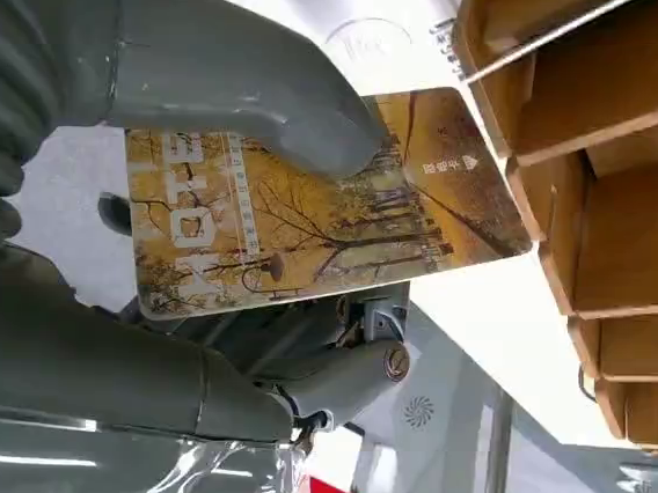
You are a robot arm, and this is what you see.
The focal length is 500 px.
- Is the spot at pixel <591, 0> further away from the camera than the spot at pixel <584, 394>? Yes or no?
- No.
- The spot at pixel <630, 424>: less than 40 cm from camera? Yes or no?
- Yes.
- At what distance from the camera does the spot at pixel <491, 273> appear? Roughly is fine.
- 31 cm.
